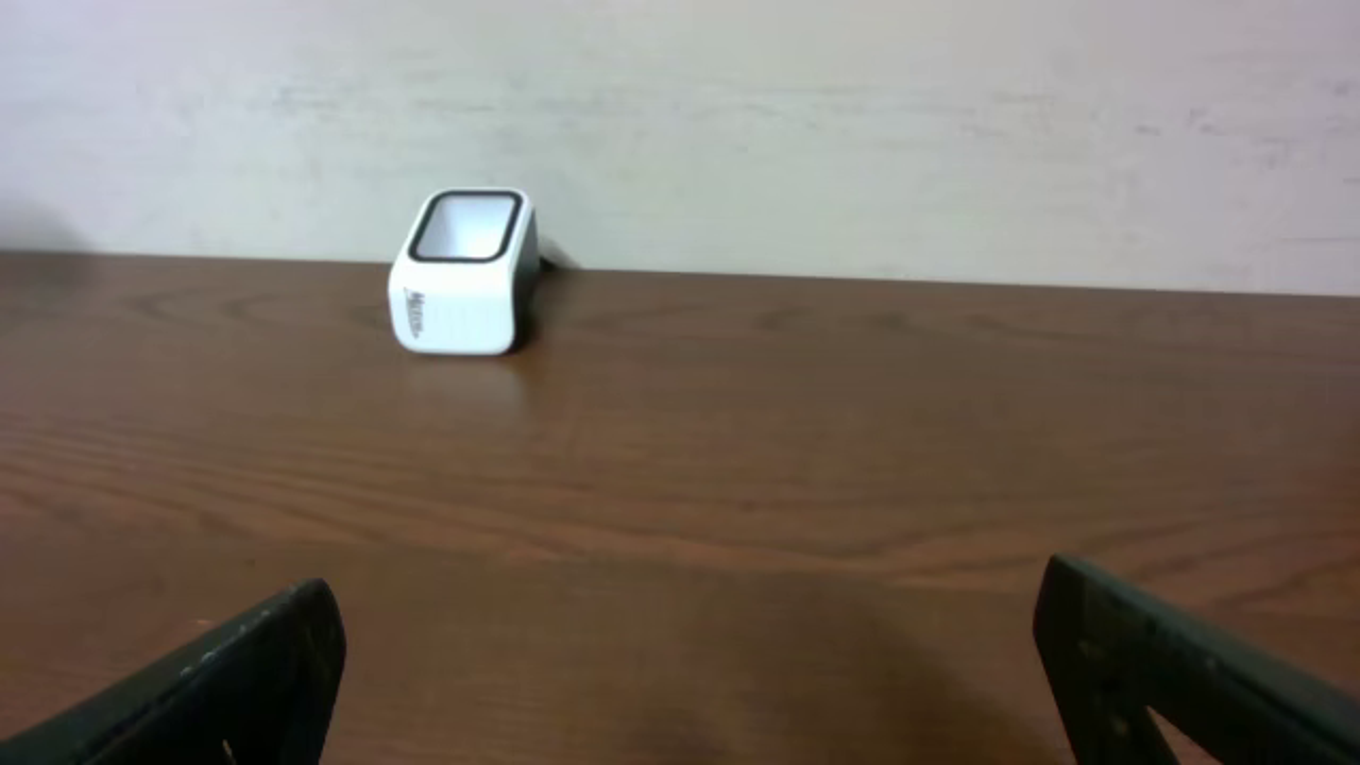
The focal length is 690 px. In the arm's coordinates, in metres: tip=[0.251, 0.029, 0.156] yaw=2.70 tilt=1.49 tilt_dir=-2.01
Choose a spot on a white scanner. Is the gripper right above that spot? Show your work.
White scanner: pixel (462, 273)
Where the gripper would land: below the picture
Error right in the picture: about -0.147 m
Error up in the picture: about 0.371 m
Picture right, in the arm's axes = (cos(yaw), sin(yaw)) = (cos(2.70), sin(2.70)) = (-0.904, 0.427)
Picture up, in the arm's axes = (-sin(yaw), cos(yaw)) = (-0.427, -0.904)
Move = error right * picture right + error up * picture up = -0.147 * (-0.904, 0.427) + 0.371 * (-0.427, -0.904) = (-0.026, -0.398) m
New position = tip + move = (0.251, 0.029) + (-0.026, -0.398) = (0.225, -0.369) m
Distance to move = sqrt((-0.026)^2 + (-0.398)^2) = 0.399 m
Lined up (within 0.02 m)? 0.399 >= 0.02, so no
